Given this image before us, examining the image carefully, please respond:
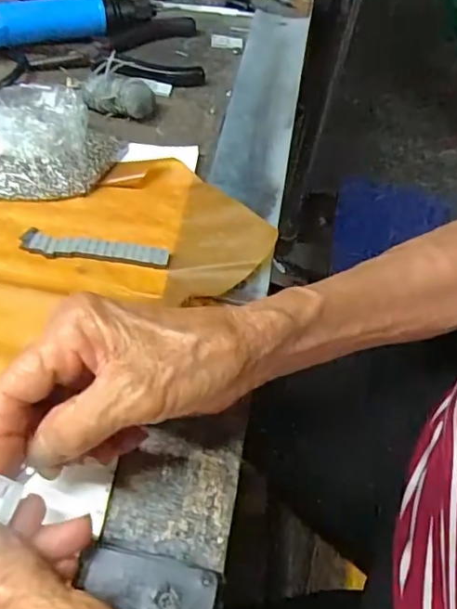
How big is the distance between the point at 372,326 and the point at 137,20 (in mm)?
374

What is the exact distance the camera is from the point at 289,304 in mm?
249

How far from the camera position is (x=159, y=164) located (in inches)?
14.99

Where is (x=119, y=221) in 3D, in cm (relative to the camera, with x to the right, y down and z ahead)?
(-7.2, -5.5, 35.7)

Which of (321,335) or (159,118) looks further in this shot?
(159,118)

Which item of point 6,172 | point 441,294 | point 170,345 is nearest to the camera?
point 170,345

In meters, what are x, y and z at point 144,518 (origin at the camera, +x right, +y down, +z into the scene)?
(-0.039, 0.097, 0.256)

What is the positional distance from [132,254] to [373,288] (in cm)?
14.5

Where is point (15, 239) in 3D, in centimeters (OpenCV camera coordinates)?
(-13.6, -4.2, 34.3)

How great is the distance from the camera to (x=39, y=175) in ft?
1.184

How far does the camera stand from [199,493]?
264 mm

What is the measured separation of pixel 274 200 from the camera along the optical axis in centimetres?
36.9

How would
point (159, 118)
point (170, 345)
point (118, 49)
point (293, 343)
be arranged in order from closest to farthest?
point (170, 345), point (293, 343), point (159, 118), point (118, 49)

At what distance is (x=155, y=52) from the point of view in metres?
0.475

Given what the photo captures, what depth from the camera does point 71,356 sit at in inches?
8.55

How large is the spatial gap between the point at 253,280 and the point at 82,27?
305mm

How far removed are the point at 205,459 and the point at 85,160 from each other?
21.3cm

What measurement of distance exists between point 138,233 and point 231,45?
252 millimetres

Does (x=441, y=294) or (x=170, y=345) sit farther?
(x=441, y=294)

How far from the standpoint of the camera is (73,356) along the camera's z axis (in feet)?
0.712

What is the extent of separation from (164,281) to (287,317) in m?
0.108

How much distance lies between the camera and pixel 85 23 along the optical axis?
46.7cm

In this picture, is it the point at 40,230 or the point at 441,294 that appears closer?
the point at 441,294
